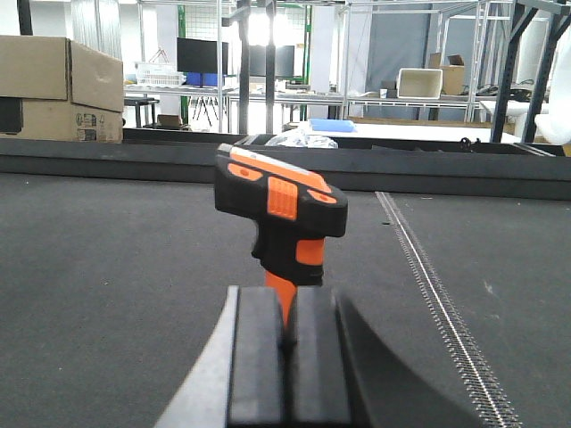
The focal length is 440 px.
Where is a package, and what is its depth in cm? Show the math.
Pixel: (62, 85)
Edges: (59, 139), (62, 38)
Size in the image = sqrt((62 - 59)^2 + (139 - 38)^2) = 101 px
Physical size ≈ 21.6 cm
Depth = focal length * physical size / size in the image = 440 * 21.6 / 101 = 94.1 cm
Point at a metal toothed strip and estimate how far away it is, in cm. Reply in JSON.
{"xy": [494, 409], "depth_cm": 34.0}
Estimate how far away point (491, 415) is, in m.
0.334
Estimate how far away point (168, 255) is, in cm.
59.3
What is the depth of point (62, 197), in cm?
83.1
